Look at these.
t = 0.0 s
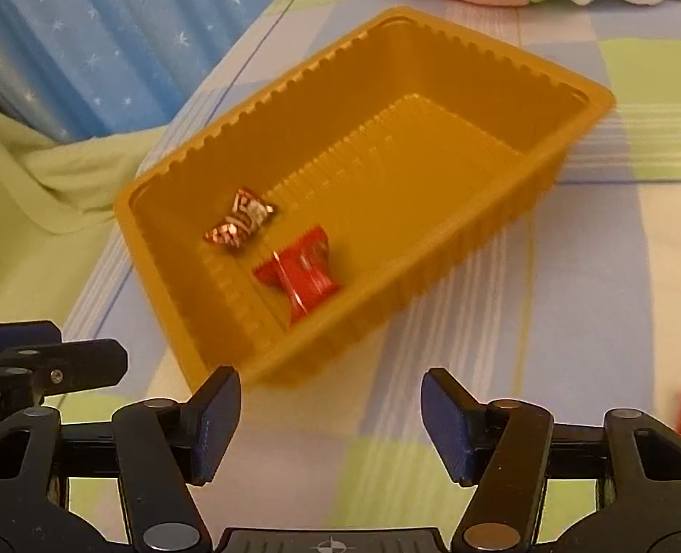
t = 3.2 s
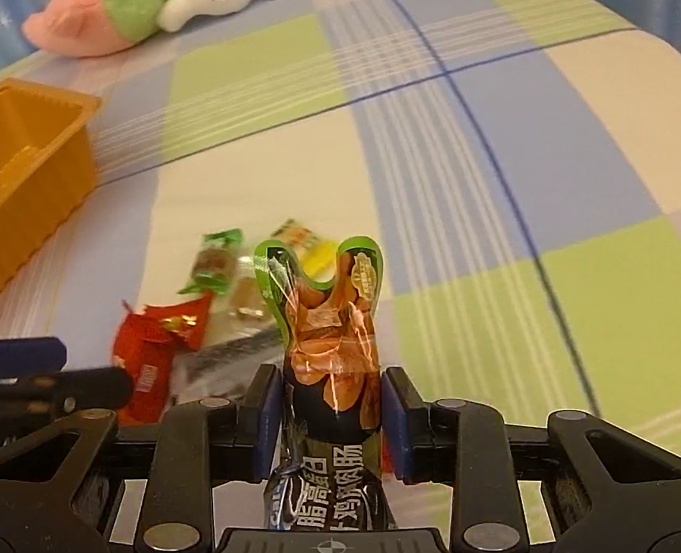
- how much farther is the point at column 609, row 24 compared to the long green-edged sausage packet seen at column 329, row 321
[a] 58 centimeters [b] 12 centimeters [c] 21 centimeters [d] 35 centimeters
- [c] 21 centimeters
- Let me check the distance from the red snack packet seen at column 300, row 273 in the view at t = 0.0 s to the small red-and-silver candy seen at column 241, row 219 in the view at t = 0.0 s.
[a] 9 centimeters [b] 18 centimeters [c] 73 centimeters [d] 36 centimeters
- [a] 9 centimeters
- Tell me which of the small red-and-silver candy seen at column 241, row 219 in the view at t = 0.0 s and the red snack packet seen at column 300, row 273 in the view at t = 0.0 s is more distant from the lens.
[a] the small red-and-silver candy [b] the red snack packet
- [a] the small red-and-silver candy
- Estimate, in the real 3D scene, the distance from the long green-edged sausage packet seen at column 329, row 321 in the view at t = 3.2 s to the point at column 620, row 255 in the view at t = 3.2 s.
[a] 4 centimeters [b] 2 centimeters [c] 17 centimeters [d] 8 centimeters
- [c] 17 centimeters
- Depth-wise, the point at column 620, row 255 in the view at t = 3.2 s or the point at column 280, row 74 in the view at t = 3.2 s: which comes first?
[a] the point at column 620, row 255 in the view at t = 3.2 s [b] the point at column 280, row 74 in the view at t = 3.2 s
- [a] the point at column 620, row 255 in the view at t = 3.2 s
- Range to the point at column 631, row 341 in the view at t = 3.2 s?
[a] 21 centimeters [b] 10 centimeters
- [a] 21 centimeters
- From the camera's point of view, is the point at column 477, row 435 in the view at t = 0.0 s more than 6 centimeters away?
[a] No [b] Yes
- [b] Yes
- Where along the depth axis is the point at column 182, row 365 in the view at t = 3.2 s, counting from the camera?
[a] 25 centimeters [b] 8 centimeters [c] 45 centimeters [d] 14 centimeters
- [a] 25 centimeters
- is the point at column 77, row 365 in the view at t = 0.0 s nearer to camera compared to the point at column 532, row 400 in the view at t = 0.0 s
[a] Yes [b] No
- [a] Yes
